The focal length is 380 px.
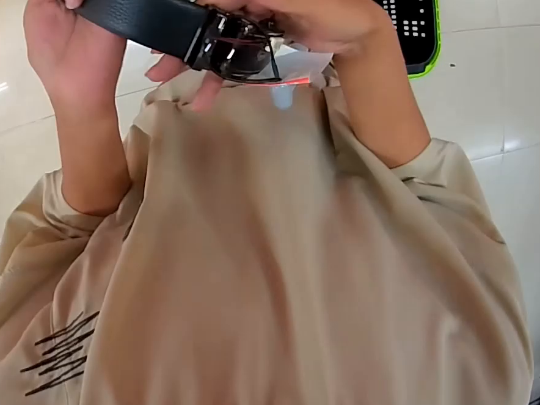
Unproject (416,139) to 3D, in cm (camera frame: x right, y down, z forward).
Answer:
(14.5, -5.7, 34.7)

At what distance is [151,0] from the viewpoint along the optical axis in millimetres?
193

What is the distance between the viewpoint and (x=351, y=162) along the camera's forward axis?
0.415 meters

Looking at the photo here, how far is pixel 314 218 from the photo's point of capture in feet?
0.971

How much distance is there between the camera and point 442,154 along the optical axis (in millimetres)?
367

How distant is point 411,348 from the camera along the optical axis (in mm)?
220

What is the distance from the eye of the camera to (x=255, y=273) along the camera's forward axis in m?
0.249

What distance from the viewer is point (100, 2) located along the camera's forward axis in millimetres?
189

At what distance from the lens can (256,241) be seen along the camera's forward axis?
274 millimetres

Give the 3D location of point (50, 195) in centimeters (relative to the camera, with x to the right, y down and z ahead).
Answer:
(-23.5, -0.5, 35.9)

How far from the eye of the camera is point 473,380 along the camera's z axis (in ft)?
0.700
